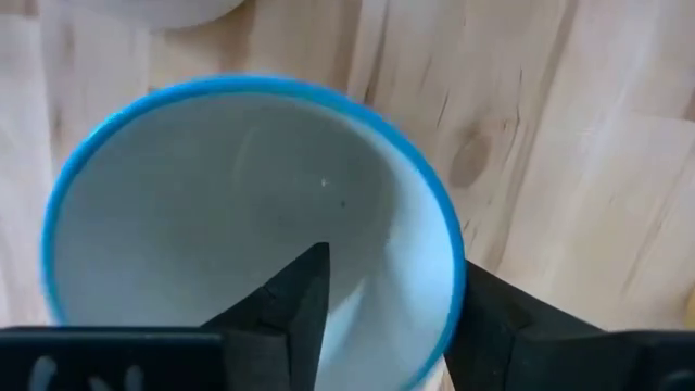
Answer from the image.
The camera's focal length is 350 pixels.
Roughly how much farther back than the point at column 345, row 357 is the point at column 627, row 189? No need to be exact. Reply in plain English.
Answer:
3 inches more distance.
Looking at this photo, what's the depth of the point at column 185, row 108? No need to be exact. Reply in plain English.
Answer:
The depth is 3 inches.
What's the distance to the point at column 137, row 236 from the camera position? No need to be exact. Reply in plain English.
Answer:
I'd estimate 3 inches.
